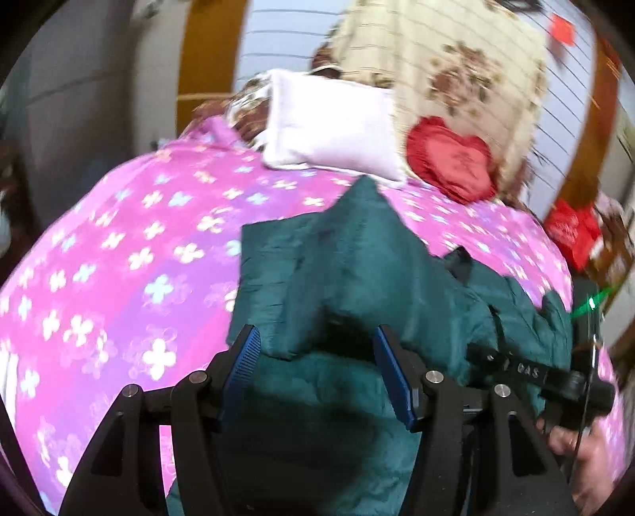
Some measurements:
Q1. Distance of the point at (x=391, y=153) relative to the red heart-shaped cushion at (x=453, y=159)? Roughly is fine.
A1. Estimated: 13 inches.

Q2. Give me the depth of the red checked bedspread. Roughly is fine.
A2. I can't tell, because I don't see any red checked bedspread.

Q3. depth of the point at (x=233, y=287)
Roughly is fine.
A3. 11 inches, roughly.

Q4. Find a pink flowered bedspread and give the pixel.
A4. (x=119, y=258)

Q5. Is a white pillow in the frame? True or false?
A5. True

